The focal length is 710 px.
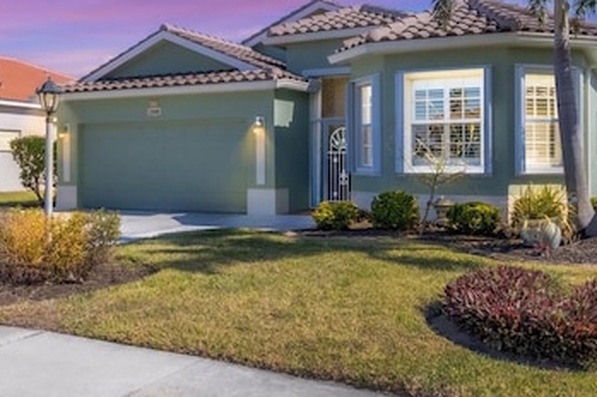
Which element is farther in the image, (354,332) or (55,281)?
(55,281)

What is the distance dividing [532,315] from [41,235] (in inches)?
228

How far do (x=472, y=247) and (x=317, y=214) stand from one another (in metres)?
3.35

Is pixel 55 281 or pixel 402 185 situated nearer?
pixel 55 281

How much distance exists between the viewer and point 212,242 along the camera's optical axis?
480 inches

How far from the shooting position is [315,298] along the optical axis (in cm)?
789

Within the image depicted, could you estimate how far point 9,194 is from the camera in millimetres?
26042

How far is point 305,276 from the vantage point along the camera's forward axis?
9.04m

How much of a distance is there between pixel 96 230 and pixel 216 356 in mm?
3729

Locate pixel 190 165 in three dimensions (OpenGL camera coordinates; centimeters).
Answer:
(-281, 87, -1834)

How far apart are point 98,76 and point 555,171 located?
1234cm

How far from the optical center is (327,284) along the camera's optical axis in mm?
8538

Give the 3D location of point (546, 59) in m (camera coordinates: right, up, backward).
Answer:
(4.87, 2.75, -14.11)

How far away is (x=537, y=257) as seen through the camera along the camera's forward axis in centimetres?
1073

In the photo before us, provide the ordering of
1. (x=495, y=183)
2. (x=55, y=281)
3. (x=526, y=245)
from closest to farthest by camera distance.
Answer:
1. (x=55, y=281)
2. (x=526, y=245)
3. (x=495, y=183)

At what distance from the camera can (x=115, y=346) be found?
629 cm

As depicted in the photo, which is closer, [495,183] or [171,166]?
[495,183]

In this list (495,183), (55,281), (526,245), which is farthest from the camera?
(495,183)

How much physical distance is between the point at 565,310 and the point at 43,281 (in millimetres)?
6014

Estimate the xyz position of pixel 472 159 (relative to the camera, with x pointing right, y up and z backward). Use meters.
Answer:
(3.45, 0.77, -14.24)

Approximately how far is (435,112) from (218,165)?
594 cm

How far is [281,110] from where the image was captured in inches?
673

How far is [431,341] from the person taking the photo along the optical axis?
6343mm
